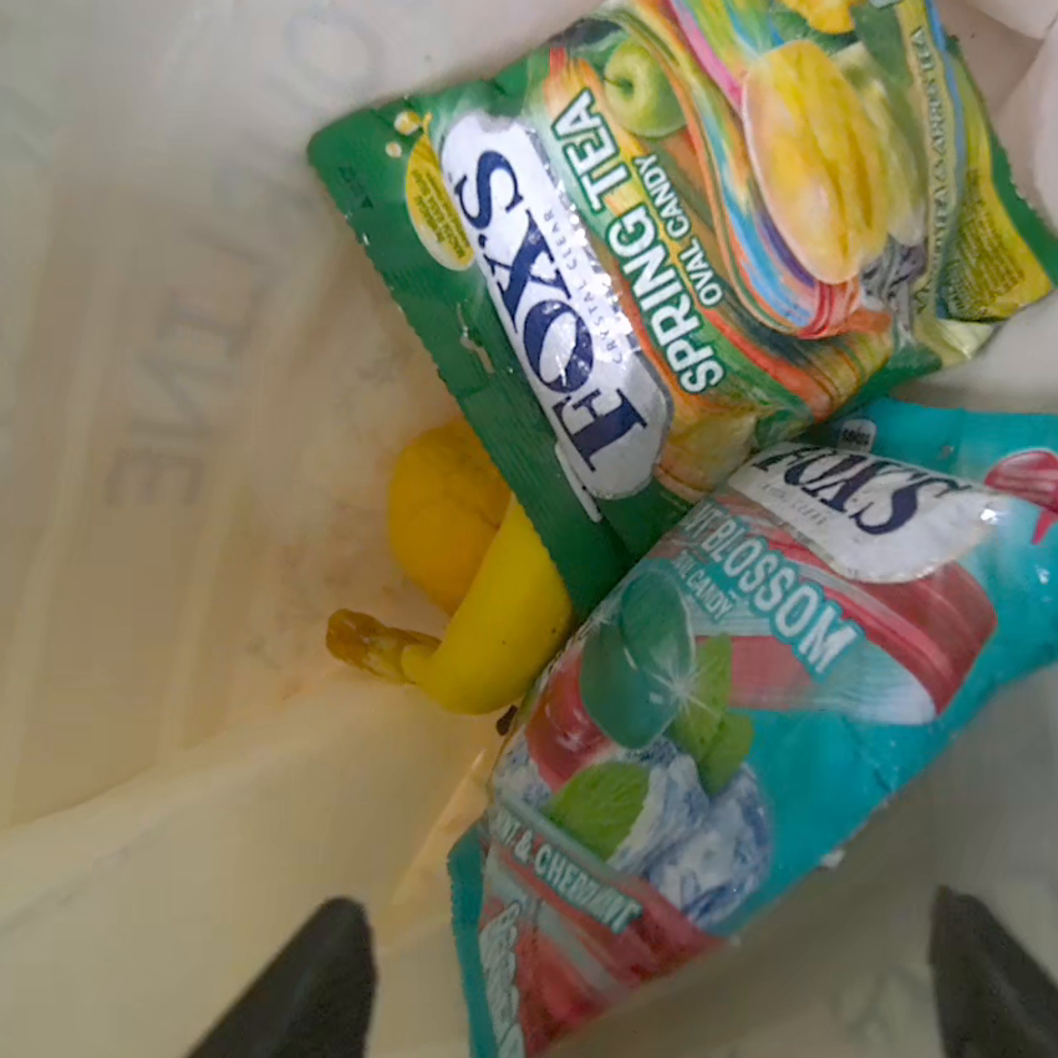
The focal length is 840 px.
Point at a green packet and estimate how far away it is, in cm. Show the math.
Position in the image: (697, 229)
Edges: (443, 377), (963, 68)
Size in the image = sqrt((963 - 443)**2 + (377 - 68)**2) = 605 px
Physical size ~ 14.1 cm
Depth = focal length * physical size / size in the image = 840 * 14.1 / 605 = 19.6 cm
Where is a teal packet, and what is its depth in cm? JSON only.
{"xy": [888, 565], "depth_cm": 15.0}
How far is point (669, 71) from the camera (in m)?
0.187
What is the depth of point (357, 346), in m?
0.226
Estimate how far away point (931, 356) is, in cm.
20.2
